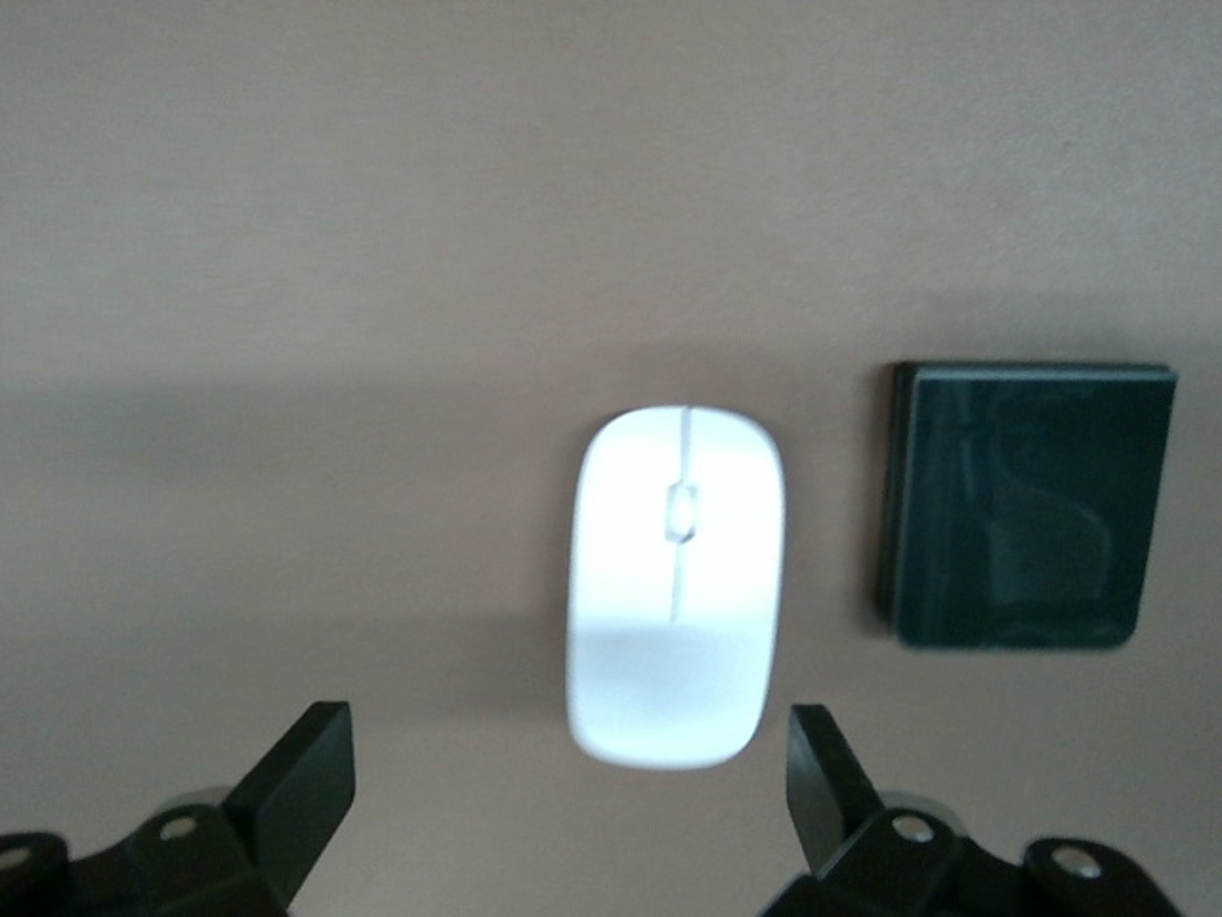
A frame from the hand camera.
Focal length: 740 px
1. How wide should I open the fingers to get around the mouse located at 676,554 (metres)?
about 0.057 m
